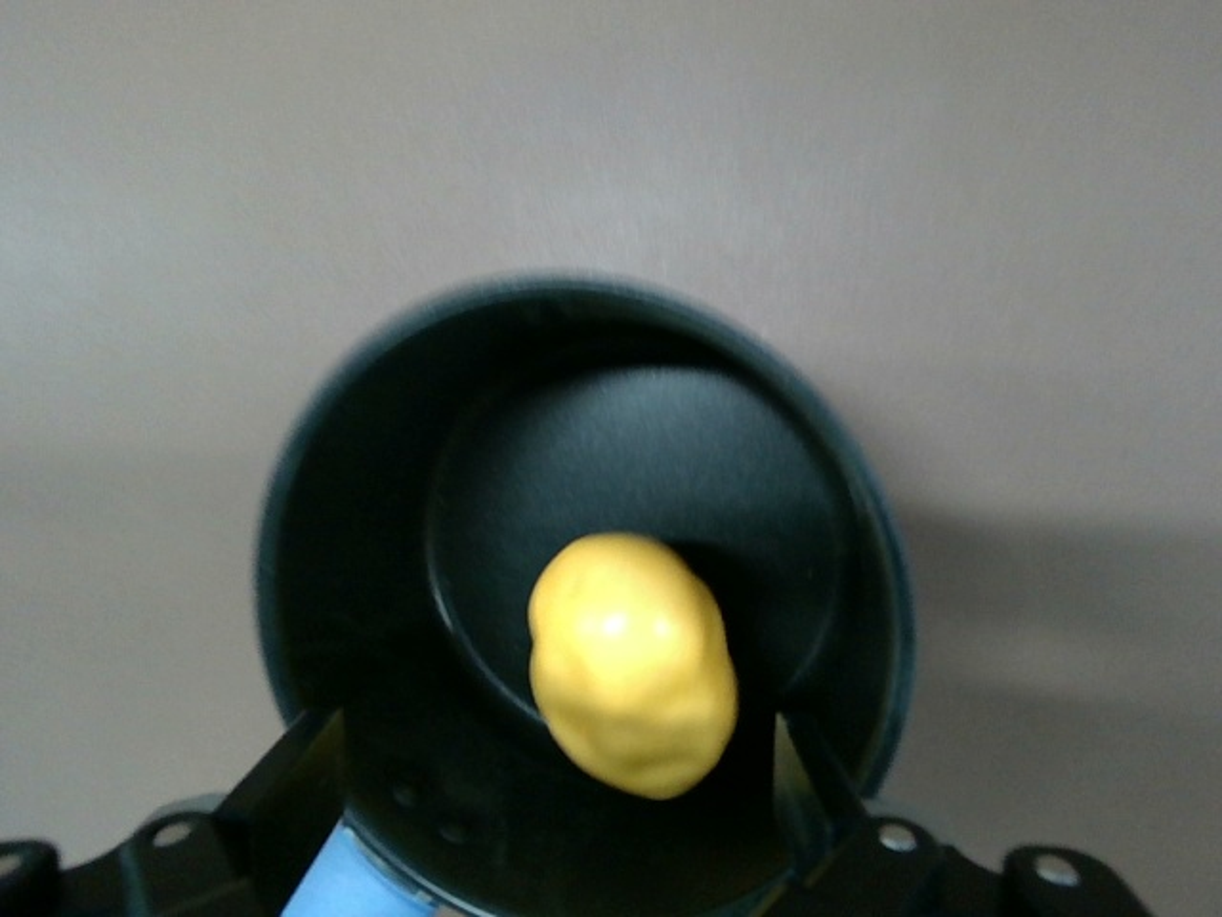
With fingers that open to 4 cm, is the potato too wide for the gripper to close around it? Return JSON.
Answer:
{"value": true}
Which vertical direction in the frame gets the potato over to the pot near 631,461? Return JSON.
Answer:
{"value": "up"}
